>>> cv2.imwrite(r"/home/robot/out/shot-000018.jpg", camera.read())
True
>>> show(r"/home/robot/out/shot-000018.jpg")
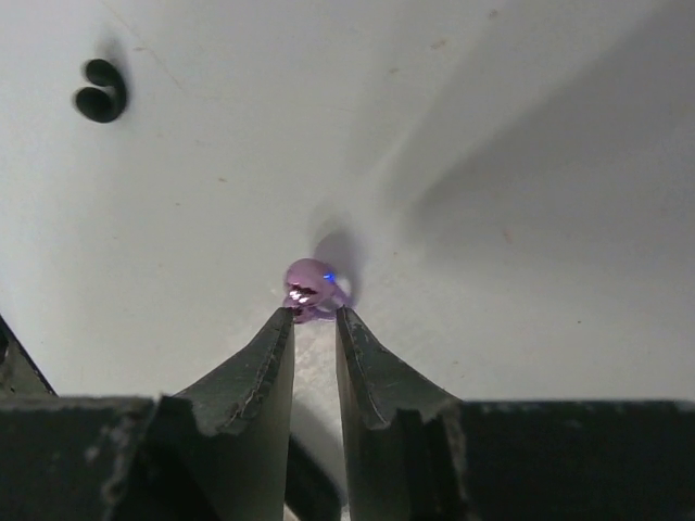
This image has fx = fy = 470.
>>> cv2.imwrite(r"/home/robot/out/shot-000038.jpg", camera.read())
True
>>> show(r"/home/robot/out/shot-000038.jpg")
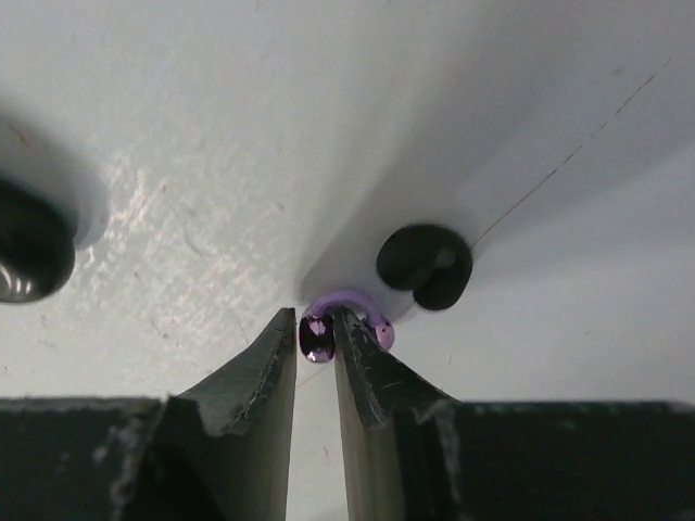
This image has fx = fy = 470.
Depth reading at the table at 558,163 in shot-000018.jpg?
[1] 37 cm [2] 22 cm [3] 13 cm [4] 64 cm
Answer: 3
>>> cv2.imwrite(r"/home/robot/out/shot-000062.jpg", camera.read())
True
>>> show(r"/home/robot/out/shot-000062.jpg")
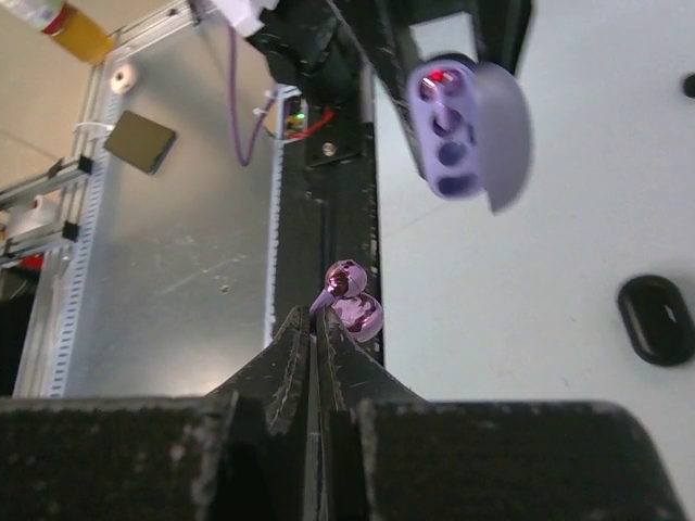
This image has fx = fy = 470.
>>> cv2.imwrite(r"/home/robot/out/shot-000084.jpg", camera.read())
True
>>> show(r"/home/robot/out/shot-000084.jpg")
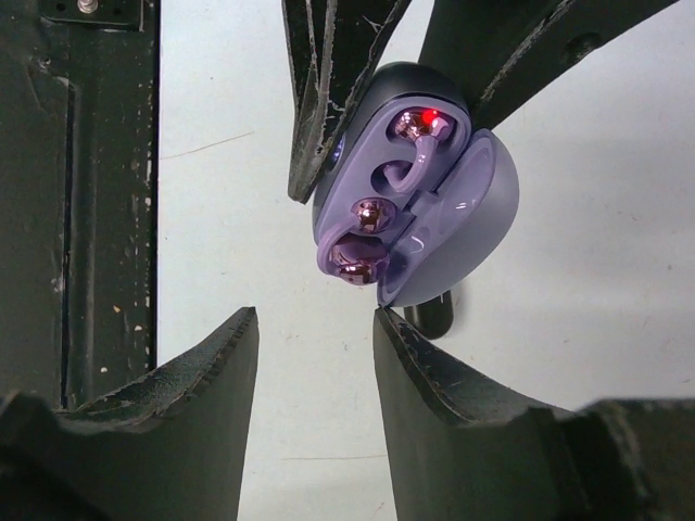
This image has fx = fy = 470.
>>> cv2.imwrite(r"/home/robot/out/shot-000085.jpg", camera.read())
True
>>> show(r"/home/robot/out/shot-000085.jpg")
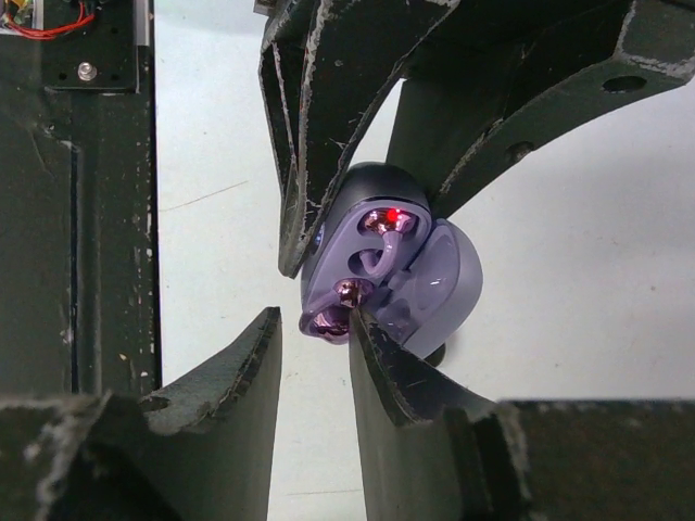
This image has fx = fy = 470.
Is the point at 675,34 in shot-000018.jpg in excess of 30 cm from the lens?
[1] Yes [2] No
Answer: 2
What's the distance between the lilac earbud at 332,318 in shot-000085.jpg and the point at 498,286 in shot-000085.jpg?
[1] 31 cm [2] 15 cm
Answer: 1
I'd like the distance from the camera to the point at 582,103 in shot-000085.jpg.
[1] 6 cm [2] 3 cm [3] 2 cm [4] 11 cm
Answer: 4
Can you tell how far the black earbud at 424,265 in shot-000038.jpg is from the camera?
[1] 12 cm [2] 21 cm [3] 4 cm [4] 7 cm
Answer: 1
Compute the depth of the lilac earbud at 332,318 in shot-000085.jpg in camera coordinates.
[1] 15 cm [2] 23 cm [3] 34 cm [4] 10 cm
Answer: 1
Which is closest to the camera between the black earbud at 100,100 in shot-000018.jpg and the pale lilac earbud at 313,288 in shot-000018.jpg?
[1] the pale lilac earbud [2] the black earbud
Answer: 1
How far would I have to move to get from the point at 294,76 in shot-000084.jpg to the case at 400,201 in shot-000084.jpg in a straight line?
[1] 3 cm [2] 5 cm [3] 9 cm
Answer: 2
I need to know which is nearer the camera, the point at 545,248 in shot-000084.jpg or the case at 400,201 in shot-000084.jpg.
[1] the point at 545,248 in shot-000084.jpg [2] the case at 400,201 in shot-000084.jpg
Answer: 2
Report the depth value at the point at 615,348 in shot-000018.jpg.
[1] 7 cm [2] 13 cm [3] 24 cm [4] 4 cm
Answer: 2
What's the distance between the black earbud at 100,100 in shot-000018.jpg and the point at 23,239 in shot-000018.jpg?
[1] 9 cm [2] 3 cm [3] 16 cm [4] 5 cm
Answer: 3
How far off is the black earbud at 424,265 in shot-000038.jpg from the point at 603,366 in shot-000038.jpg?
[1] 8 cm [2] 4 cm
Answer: 1
